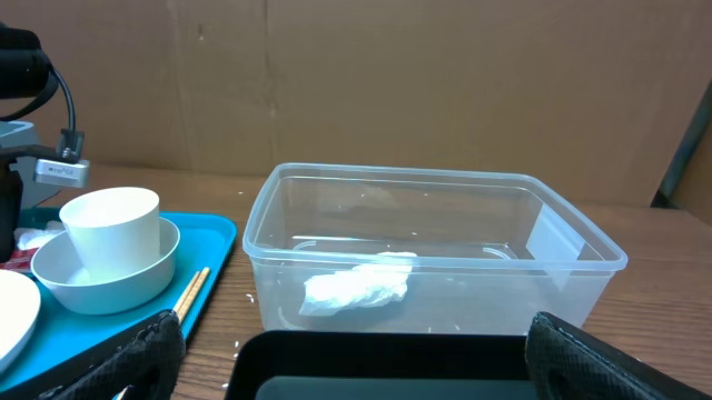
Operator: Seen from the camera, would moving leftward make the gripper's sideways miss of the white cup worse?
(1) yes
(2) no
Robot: 2
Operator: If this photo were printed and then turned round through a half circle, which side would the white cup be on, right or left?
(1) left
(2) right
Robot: 2
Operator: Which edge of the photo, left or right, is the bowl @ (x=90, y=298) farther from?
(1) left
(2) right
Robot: 2
